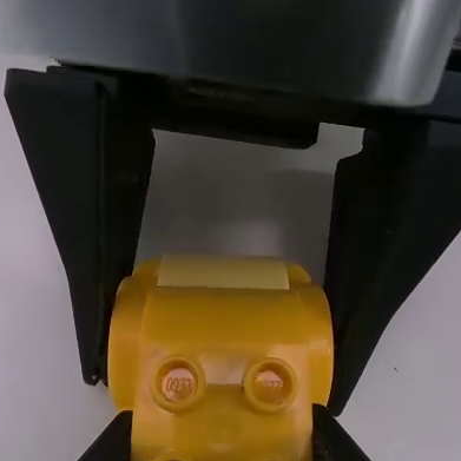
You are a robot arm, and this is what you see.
Input: How far is the yellow block located at <222, 341> from where the picture was taken?
Output: 84 millimeters
